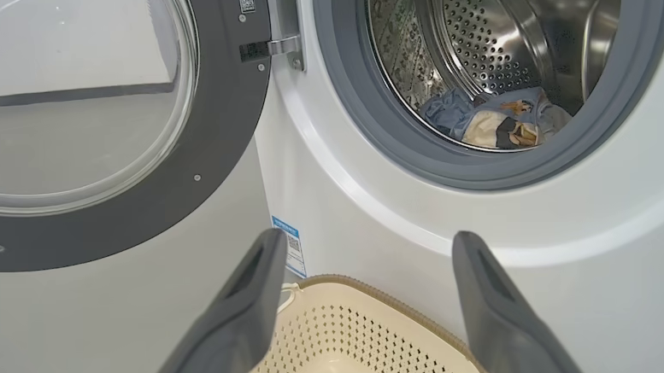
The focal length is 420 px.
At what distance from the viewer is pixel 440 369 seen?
0.47 meters

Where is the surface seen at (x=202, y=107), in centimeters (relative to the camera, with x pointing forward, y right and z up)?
(45.7, -13.9, 8.6)

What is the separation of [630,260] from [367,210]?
27.8 cm

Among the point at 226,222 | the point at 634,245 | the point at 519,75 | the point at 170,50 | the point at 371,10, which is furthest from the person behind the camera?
the point at 226,222

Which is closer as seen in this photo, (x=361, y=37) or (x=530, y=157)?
(x=530, y=157)

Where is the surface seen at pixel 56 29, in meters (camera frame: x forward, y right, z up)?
(0.365, -0.238, 0.136)

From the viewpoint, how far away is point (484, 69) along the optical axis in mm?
674

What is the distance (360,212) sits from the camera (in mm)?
528

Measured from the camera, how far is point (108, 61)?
396mm

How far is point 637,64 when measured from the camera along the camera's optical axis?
274 mm

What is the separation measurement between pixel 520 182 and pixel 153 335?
1.957 ft

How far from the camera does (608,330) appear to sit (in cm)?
36.3

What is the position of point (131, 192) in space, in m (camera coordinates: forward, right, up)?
(0.460, -0.214, -0.006)

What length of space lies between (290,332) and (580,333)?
339 mm

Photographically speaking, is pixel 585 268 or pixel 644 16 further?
pixel 585 268

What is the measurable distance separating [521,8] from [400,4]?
189 millimetres

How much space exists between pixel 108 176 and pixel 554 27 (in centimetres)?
63.6

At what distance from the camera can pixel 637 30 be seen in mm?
265

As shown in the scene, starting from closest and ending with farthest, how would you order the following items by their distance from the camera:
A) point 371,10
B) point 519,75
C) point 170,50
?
point 170,50, point 371,10, point 519,75

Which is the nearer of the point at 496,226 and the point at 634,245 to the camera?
the point at 634,245

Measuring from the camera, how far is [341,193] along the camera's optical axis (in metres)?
0.54

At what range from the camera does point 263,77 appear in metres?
0.48

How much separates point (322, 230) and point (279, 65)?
236 mm
